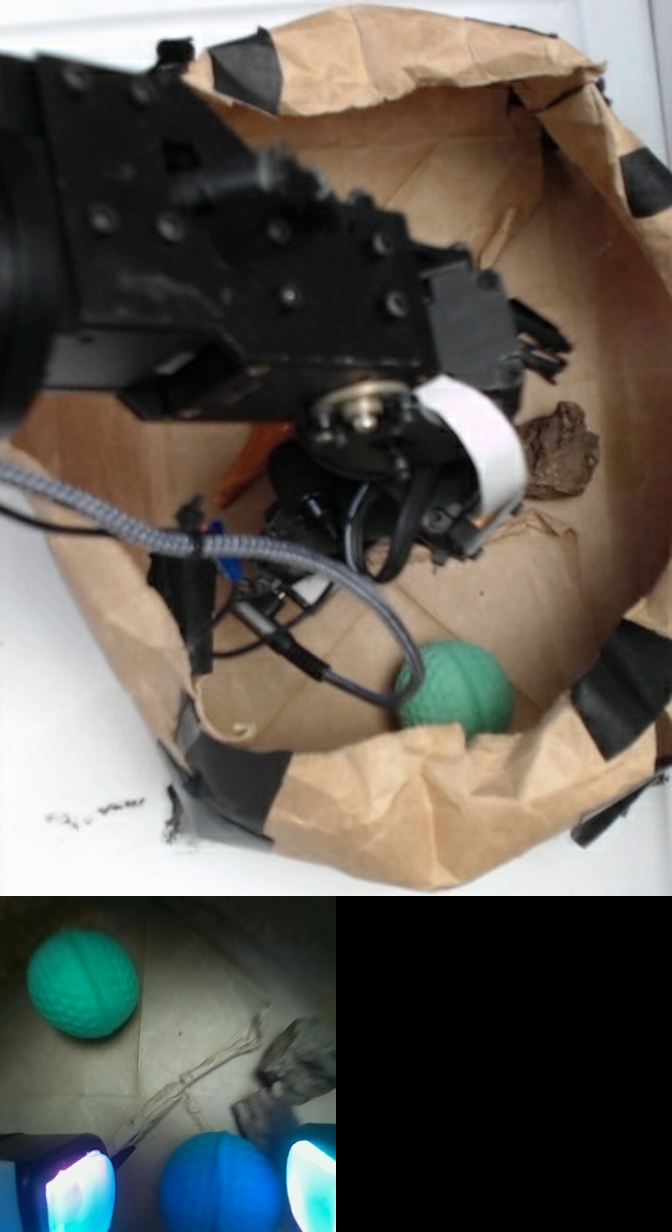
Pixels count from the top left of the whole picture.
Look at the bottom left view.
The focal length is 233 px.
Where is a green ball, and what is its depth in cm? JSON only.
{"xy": [83, 984], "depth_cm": 7.4}
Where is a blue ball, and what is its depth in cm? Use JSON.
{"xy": [219, 1185], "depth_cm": 6.4}
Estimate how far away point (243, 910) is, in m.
0.10
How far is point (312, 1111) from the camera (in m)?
0.10
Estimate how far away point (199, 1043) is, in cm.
10.6
